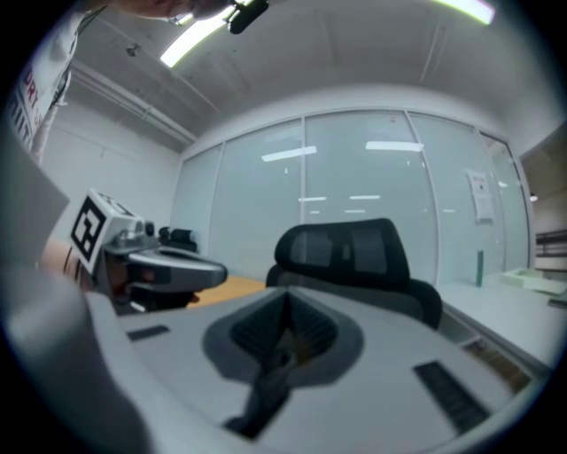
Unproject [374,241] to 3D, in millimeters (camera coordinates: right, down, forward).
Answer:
(200, 40, 267)

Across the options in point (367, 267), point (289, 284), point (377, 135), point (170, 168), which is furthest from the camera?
point (170, 168)

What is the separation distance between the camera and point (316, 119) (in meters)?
1.143

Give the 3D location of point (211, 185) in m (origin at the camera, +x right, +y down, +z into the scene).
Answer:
(-0.904, -0.466, 1.479)

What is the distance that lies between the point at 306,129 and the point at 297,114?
270mm

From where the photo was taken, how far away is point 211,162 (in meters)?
1.569

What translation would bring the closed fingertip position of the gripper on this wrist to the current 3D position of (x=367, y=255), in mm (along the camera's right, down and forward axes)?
(196, 21, 170)

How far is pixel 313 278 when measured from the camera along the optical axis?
394mm

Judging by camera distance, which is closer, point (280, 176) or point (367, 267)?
point (367, 267)

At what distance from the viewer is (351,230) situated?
1.118 ft

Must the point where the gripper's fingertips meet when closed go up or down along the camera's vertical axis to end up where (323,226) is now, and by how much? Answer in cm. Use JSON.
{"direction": "up", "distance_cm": 4.5}

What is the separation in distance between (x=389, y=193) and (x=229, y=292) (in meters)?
1.331

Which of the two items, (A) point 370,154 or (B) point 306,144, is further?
(B) point 306,144

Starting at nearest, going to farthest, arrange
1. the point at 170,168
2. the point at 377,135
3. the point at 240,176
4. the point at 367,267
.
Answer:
the point at 367,267 → the point at 377,135 → the point at 240,176 → the point at 170,168

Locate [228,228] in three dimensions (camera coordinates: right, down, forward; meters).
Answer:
(-0.573, 0.044, 1.278)

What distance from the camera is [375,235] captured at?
269 millimetres

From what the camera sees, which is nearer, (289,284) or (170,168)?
(289,284)

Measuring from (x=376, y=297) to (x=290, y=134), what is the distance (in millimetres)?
1452

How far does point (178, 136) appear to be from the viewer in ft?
5.533

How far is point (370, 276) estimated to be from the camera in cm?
25.6

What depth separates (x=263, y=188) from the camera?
1.205m

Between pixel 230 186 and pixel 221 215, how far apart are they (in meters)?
0.330

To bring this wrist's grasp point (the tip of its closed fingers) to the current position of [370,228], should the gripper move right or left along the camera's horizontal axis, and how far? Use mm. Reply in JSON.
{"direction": "right", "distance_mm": 212}

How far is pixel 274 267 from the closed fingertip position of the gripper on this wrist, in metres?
0.405

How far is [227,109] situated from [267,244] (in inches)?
92.24

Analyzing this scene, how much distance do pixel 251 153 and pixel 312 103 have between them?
910mm

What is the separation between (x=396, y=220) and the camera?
811 mm
